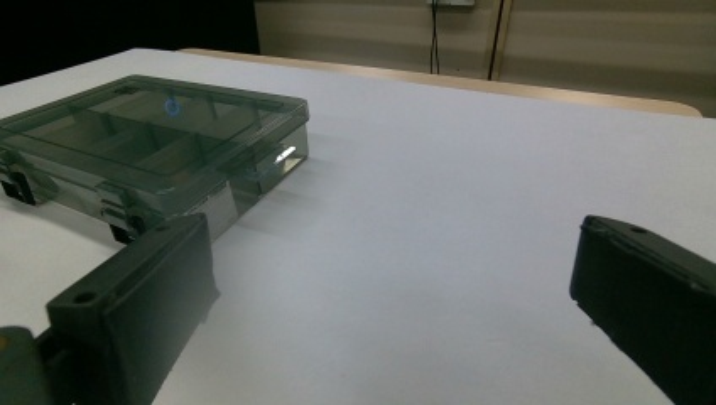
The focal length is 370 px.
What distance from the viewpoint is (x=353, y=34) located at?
1.519m

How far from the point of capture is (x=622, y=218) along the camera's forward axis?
216 millimetres

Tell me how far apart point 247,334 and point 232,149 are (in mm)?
107

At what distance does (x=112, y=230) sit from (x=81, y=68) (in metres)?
0.474

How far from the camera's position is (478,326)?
0.163m

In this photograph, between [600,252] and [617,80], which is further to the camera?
[617,80]

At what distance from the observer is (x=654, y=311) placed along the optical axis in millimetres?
68

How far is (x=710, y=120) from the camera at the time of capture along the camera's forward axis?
1.028ft

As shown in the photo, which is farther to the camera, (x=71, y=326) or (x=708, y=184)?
(x=708, y=184)

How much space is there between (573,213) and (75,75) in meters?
0.632

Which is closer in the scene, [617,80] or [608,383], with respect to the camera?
[608,383]

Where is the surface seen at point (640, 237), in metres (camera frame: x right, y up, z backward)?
(0.059, -0.007, -0.075)

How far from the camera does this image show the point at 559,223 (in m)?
0.217

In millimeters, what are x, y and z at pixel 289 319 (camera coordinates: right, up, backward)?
(-32, -55, -172)

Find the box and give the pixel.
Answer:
[154,142]

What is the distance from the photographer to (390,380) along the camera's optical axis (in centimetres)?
14.6

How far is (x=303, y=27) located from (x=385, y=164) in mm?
1512

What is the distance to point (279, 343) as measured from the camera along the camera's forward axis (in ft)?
0.531
